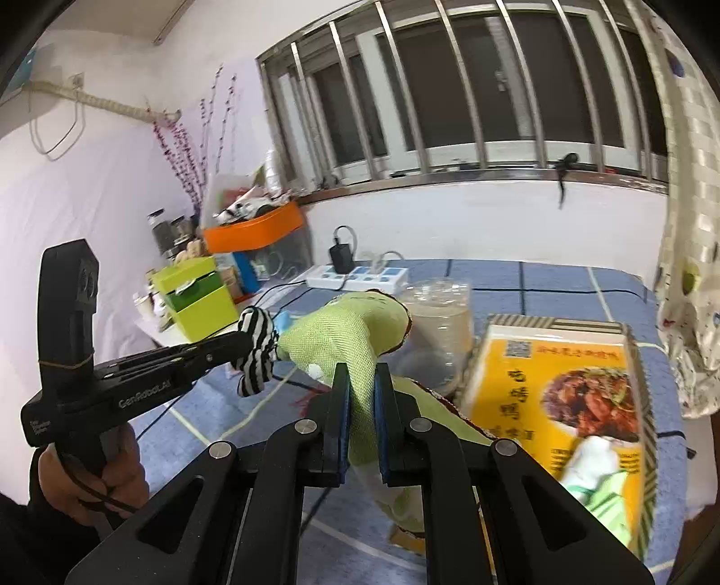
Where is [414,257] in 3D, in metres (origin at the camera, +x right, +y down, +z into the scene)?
(0.146, -0.114, 0.699)

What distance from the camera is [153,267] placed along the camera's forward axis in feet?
3.16

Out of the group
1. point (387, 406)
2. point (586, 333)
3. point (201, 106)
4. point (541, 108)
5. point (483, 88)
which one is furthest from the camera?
point (201, 106)

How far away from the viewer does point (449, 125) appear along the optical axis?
55.1 cm

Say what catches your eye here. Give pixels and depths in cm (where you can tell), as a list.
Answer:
- green plush cloth [333,342]: 12.4 cm
- clear plastic cup [437,315]
- yellow food box [563,383]: 25.4 cm

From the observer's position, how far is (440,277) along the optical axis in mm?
573

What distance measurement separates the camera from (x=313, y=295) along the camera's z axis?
65.4 centimetres

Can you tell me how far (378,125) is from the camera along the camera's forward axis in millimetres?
638

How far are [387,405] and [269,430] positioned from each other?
0.29 meters

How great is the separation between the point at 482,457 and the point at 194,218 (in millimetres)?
1373

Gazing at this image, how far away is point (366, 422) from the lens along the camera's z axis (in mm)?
104

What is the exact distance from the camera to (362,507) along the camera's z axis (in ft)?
0.68

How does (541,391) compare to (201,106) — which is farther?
(201,106)

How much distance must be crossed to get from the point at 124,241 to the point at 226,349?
1138 millimetres

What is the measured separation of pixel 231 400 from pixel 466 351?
1.132 feet

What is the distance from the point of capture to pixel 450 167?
0.57m

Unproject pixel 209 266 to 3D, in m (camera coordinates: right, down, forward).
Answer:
(-0.356, -0.086, 0.594)
